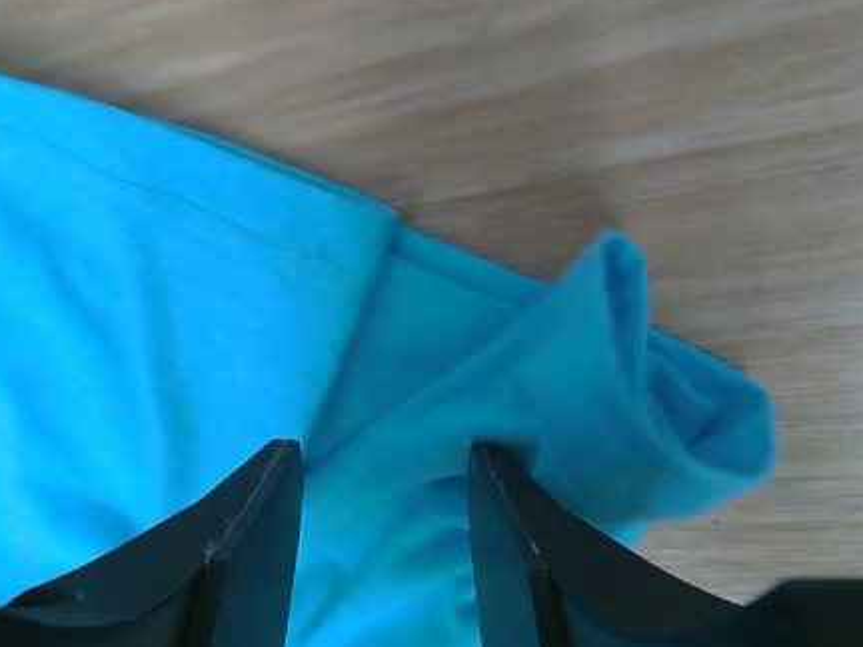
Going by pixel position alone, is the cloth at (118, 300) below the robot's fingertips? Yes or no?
no

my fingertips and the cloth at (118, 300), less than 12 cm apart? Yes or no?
yes

